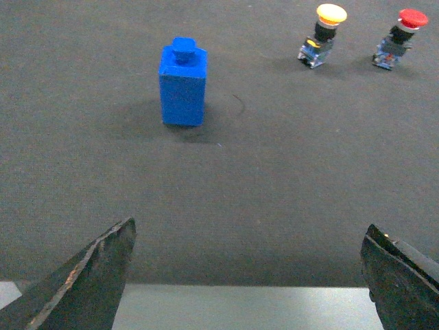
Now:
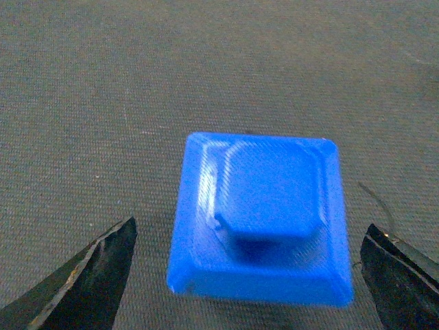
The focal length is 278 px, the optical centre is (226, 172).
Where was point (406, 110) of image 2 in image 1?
[262, 72]
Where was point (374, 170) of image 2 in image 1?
[244, 91]
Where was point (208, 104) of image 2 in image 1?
hidden
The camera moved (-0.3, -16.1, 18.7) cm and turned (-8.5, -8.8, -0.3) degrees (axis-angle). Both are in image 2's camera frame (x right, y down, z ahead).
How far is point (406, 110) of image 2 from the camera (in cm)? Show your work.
Same point in image 1: (262, 72)
Lens distortion: small
Corrected for the turn = (262, 72) rotated by (8.5, 8.8, 0.3) degrees = (312, 18)
Parallax in x = 312 − 406 = -94 px
Pixels from centre = 312 − 226 = 86 px
Depth = (focal length × move right − pixels from centre × move ahead) / parallax = (278 × (-0.3) − 86 × 18.7) / (-94) = (-83.4 − 1608.2) / (-94) = -1691.6 / (-94) = 18.0 cm
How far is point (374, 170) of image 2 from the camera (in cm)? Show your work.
Same point in image 1: (244, 91)
Lens distortion: small
Corrected for the turn = (244, 91) rotated by (8.5, 8.8, 0.3) degrees = (291, 42)
Parallax in y = 42 − 170 = -128 px
Pixels from centre = 42 − 172 = -130 px
Depth = (focal length × move down − pixels from centre × move ahead) / parallax = (278 × (-16.1) − (-130) × 18.7) / (-128) = (-4475.8 − (-2431)) / (-128) = -2044.8 / (-128) = 16.0 cm
